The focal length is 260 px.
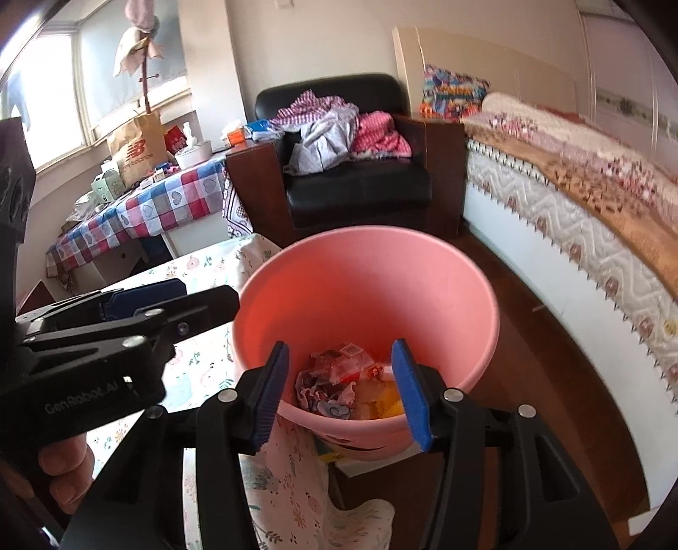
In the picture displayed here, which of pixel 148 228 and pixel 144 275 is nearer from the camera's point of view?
pixel 144 275

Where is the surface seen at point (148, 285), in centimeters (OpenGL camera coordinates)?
(-12.1, -0.4, -13.2)

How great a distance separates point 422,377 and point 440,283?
0.189 metres

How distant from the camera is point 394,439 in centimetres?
17.7

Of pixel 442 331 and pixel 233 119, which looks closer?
pixel 442 331

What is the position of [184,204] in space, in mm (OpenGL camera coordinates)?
(-610, 290, -861)

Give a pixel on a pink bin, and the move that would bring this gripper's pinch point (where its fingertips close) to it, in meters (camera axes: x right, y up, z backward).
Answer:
(369, 288), offset (0.033, 0.025, -0.184)

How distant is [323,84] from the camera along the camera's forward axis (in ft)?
3.588

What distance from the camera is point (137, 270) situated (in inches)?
50.75

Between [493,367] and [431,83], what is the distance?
1.425 metres

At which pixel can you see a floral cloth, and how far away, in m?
(204, 360), 0.222 m

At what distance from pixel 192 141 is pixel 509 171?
130.1 cm

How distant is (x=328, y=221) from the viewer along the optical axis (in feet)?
3.145

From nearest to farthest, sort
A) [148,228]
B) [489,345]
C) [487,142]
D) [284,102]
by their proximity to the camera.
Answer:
[489,345] < [487,142] < [148,228] < [284,102]

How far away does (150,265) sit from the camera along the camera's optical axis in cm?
139.4

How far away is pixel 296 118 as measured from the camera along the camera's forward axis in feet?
3.588

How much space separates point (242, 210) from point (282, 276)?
2.337 ft

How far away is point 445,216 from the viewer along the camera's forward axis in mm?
1045

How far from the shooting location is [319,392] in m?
0.273
